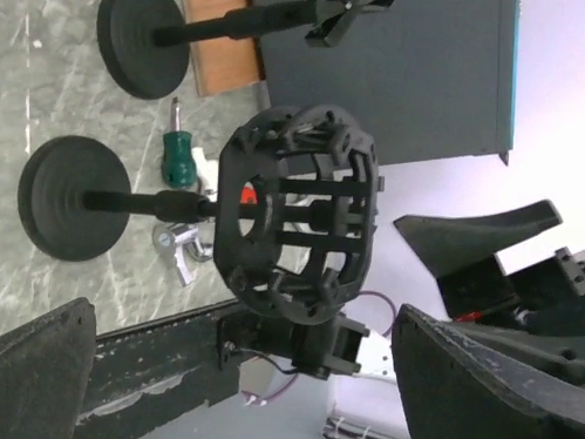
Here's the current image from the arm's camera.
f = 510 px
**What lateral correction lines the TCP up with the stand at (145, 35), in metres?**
For the stand at (145, 35): 0.108 metres left.

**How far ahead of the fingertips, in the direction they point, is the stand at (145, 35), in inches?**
About 14.7 inches, forward only.

